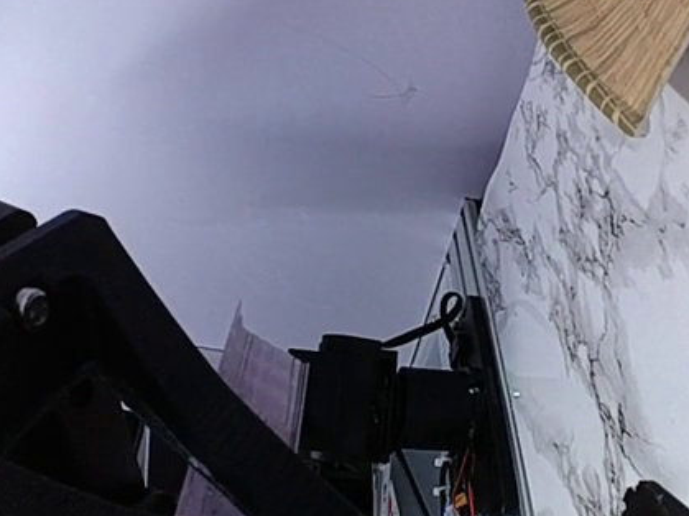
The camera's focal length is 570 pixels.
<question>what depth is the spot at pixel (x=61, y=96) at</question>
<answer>about 49.4 centimeters</answer>
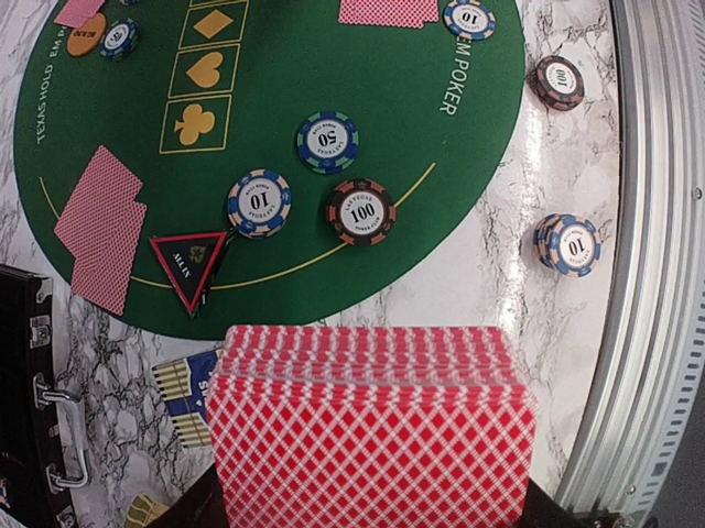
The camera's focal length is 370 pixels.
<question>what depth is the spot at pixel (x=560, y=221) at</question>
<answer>about 21.2 centimeters</answer>
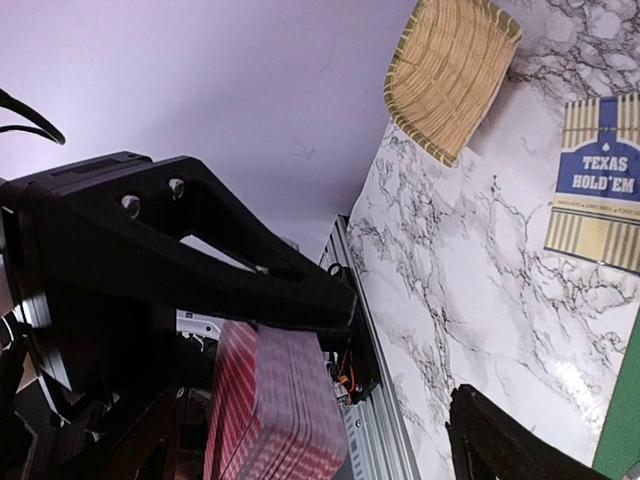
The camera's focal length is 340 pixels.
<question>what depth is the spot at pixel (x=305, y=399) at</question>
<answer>about 6.2 centimeters</answer>
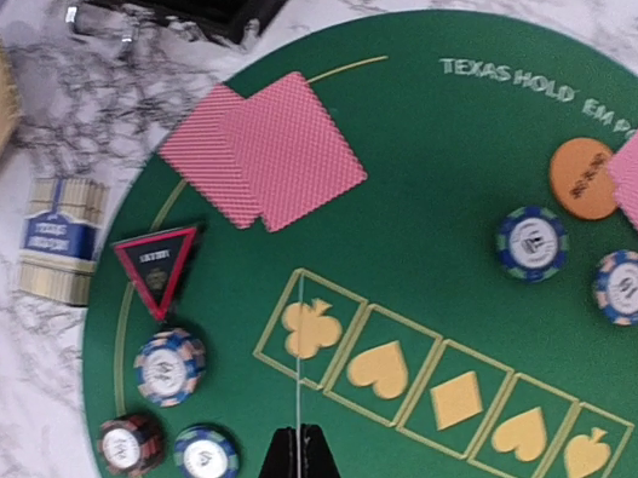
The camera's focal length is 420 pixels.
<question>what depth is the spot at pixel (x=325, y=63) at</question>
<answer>about 25.4 centimeters</answer>
